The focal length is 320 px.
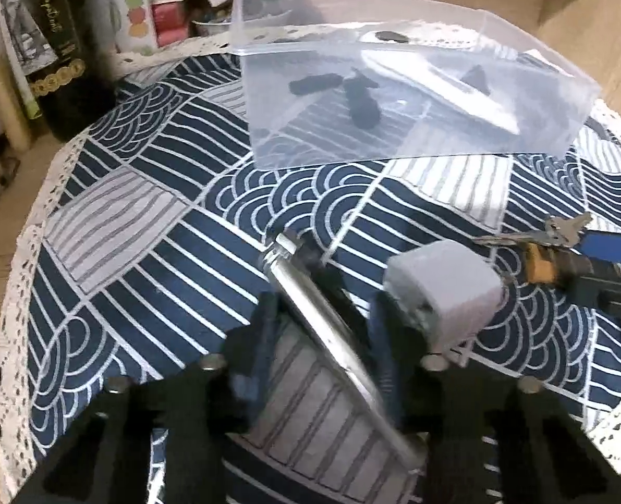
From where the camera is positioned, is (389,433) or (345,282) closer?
(389,433)

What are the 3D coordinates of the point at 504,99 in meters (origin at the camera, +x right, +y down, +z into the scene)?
(0.113, -0.087, 0.146)

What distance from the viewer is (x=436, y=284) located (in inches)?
4.00

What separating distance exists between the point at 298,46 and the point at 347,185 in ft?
0.260

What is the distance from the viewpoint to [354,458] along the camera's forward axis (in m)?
0.096

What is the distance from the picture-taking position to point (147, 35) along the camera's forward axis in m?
0.210

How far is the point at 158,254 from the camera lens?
14.0cm

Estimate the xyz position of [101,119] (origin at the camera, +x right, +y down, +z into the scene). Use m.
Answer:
(-0.167, -0.100, 0.199)

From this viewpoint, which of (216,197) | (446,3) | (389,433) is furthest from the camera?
(446,3)

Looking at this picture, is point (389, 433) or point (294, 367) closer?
point (389, 433)

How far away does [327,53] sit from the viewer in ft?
0.375

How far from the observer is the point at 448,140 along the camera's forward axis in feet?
0.565

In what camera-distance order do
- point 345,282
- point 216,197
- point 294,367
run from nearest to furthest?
1. point 294,367
2. point 345,282
3. point 216,197

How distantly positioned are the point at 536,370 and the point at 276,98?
0.172 meters

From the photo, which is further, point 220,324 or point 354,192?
point 354,192

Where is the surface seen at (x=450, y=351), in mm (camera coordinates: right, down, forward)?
(57, 42, 118)

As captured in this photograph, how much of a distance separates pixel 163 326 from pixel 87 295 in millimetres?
43

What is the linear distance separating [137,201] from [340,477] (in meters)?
0.162

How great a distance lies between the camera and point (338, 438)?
100mm

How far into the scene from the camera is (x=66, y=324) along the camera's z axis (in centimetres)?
11.1

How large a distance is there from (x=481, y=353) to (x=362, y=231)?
0.080 metres

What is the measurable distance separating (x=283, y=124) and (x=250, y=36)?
0.165 m

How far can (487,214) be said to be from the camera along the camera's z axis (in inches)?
6.43
